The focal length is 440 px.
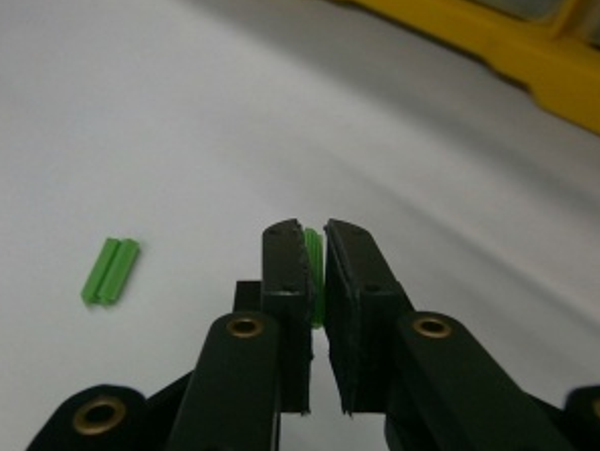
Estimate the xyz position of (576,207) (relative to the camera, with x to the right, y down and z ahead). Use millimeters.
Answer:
(103, -7, 169)

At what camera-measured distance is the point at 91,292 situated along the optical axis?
0.149 meters

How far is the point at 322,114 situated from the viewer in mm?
200

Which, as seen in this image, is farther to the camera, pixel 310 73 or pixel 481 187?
pixel 310 73

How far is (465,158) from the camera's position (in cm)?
18.3

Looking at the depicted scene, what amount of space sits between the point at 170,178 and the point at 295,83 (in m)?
0.078

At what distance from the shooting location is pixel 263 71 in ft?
0.716

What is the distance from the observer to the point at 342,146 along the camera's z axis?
189 mm

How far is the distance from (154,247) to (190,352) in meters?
0.044

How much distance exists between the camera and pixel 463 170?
0.180 meters

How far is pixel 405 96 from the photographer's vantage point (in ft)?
0.674

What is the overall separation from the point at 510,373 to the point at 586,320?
33mm

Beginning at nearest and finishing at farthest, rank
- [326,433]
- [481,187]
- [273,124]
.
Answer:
[326,433] → [481,187] → [273,124]

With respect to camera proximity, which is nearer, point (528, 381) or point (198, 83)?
point (528, 381)

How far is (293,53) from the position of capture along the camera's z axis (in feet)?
0.738

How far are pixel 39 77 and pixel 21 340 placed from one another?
14.5cm

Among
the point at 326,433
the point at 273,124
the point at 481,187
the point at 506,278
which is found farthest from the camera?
the point at 273,124

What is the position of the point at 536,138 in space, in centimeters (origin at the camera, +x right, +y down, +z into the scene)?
(9.8, -3.6, 18.8)

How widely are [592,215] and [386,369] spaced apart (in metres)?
0.132

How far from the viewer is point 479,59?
218mm

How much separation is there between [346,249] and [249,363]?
0.036 meters

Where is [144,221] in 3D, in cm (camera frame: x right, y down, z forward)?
(-6.1, -0.2, 16.9)

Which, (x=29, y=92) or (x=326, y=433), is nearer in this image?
(x=326, y=433)
